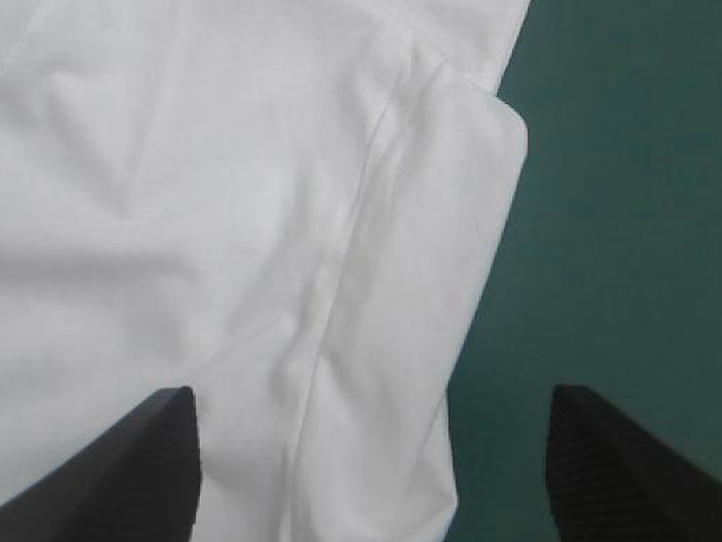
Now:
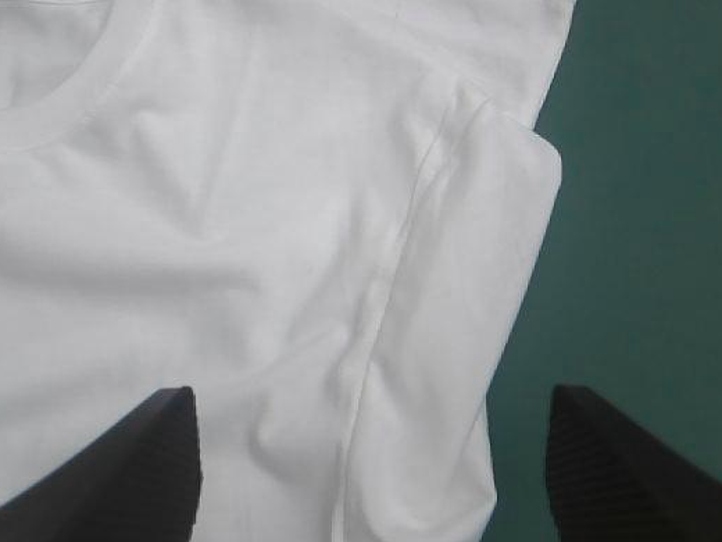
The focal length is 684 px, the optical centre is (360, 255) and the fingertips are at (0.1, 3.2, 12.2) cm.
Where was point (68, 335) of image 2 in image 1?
out of view
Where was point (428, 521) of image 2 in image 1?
[384, 530]
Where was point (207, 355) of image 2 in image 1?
[139, 350]
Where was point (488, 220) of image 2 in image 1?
[446, 197]
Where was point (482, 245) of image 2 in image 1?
[440, 225]
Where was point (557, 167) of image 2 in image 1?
[523, 138]
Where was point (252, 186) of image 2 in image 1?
[184, 159]
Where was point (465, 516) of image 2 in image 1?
[424, 523]
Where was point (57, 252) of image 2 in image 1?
out of view
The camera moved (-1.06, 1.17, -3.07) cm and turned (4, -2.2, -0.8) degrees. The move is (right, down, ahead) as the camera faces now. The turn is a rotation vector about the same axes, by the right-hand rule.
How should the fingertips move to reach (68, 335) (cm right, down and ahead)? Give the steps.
Match in image 1: out of view, so can't triangulate
Depth by eye ~ 31.2 cm
Right of the camera = (x - centre x) * depth / focal length = (68 - 360) * 31.2 / 684 = -13.3 cm
Down from the camera = (y - centre y) * depth / focal length = (335 - 255) * 31.2 / 684 = 3.6 cm
From the fingertips = (right, down, depth) - fingertips = (-13.3, 3.6, 31.2) - (0.1, 3.2, 12.2) = (-13.4, 0.4, 19.0) cm
Between the fingers? no
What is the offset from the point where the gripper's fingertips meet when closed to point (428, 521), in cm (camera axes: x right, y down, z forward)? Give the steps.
Match in image 1: (384, 530)
Lens distortion: small
With the camera's turn undone = (384, 530) rotated by (-4, 2.2, 0.8) degrees = (407, 588)
Parallax in y = 588 - 521 = 67 px
Pixels from centre = 588 - 255 = 333 px
Depth = (focal length * move down - pixels from centre * move ahead) / parallax = (684 * 1.17 - 333 * (-3.07)) / 67 = (800.28 - (-1022.31)) / 67 = 1822.59 / 67 = 27.2 cm
Right of the camera = (x - centre x) * depth / focal length = (428 - 360) * 27.2 / 684 = 2.7 cm
Down from the camera = (y - centre y) * depth / focal length = (521 - 255) * 27.2 / 684 = 10.6 cm
From the fingertips = (right, down, depth) - fingertips = (2.7, 10.6, 27.2) - (0.1, 3.2, 12.2) = (2.6, 7.4, 15.0) cm
Between the fingers? no
